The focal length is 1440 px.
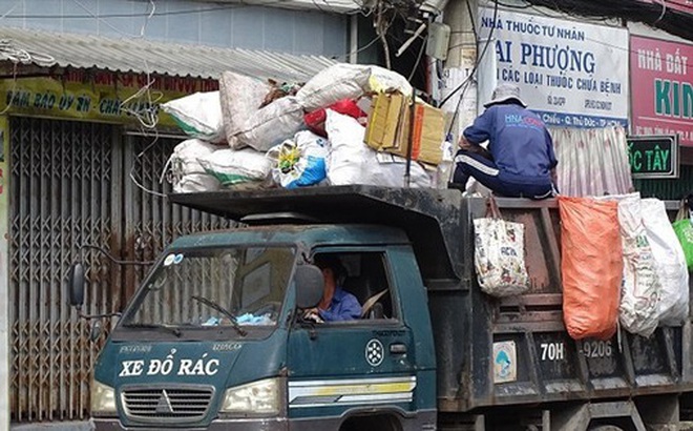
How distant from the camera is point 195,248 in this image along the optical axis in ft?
28.1

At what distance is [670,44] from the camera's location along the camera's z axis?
18000mm

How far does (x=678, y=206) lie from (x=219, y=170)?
3.31 metres

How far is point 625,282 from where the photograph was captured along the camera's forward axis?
9.29 meters

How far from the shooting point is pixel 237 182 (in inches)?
355

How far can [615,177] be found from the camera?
1095 cm

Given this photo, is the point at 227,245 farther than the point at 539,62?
No

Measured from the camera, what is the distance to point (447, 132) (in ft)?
34.2

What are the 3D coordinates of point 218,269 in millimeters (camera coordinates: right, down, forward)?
(-750, 318, 8469)

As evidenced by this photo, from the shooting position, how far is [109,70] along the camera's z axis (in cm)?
1116

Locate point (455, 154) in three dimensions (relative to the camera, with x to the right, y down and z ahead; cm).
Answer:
(75, -42, 988)

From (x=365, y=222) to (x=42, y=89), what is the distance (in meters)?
4.35

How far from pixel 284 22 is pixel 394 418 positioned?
21.4ft

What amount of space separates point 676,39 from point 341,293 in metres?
11.0

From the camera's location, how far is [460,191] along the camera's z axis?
8.84 meters

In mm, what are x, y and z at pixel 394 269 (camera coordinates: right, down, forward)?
(277, 313, 8336)

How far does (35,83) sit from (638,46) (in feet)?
27.2

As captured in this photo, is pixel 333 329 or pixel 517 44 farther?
pixel 517 44

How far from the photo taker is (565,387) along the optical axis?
29.7ft

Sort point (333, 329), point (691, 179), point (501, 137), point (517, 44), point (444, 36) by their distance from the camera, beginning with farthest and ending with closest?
point (691, 179) → point (517, 44) → point (444, 36) → point (501, 137) → point (333, 329)

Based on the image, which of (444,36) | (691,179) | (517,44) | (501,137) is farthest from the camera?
(691,179)

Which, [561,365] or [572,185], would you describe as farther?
[572,185]

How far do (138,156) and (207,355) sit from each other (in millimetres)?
5517
